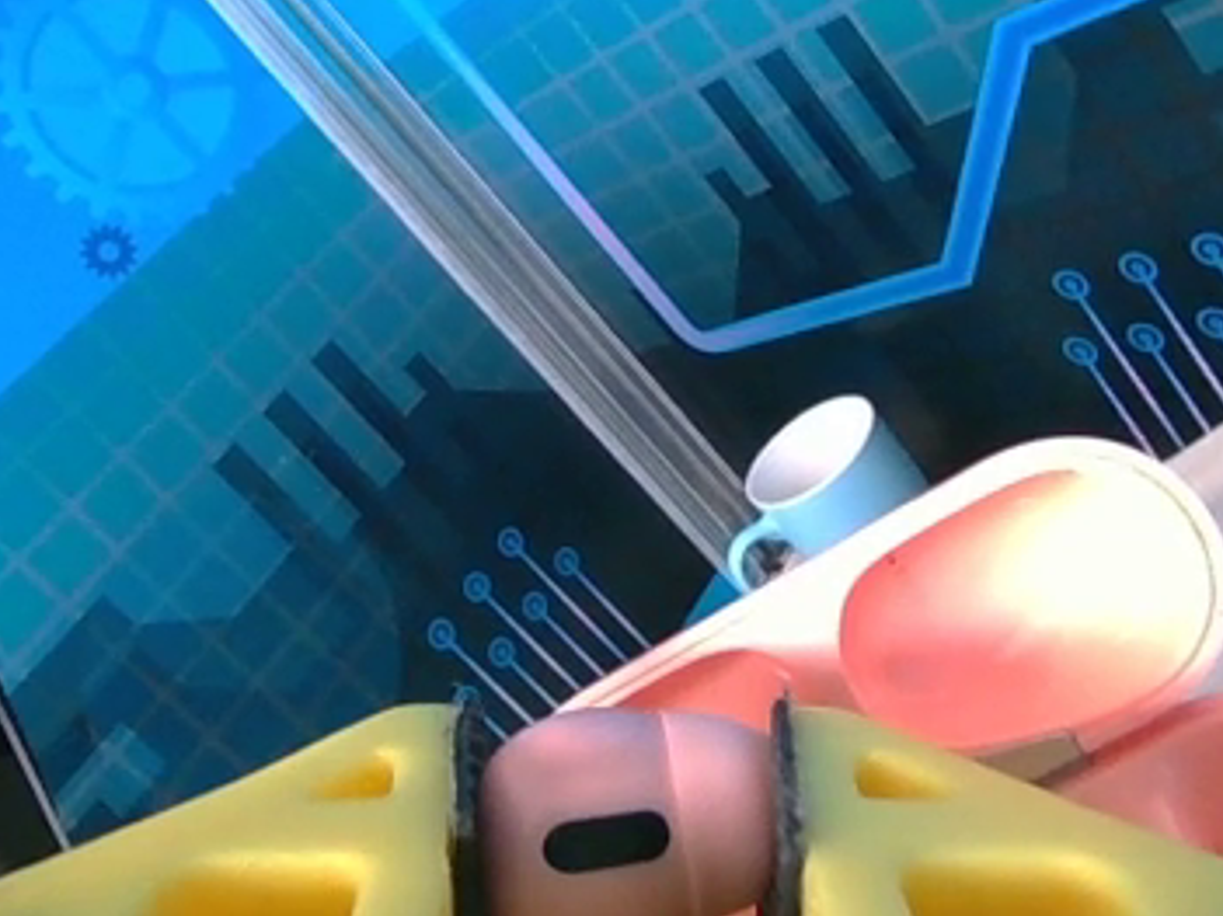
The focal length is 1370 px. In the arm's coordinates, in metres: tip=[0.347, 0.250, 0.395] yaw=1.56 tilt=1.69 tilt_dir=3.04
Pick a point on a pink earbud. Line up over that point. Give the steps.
Pink earbud: at (621, 816)
Where the gripper would land: (628, 788)
Gap right in the image ≈ 0.003 m
Gap up in the image ≈ -0.011 m
Image right, in the arm's axes = (cos(yaw), sin(yaw)) = (cos(1.56), sin(1.56)) = (0.011, 1.000)
Image up, in the arm's axes = (-sin(yaw), cos(yaw)) = (-1.000, 0.011)
Move = gap right × image right + gap up × image up = 0.003 × (0.011, 1.000) + (-0.011) × (-1.000, 0.011) = (0.011, 0.003) m
New position = tip + move = (0.347, 0.250) + (0.011, 0.003) = (0.358, 0.253) m
Distance to move = √(0.011² + 0.003²) = 0.011 m
Lined up to begin with (within 0.02 m)? 0.011 < 0.02, so yes
